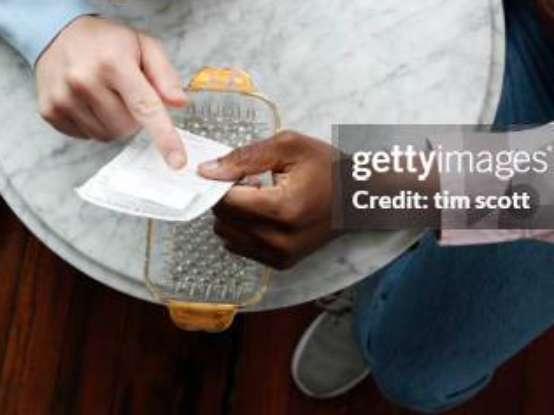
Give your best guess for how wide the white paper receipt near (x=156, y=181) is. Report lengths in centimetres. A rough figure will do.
8 centimetres
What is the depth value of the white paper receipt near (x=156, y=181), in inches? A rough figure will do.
45 inches
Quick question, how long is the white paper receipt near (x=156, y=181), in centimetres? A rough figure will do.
14 centimetres
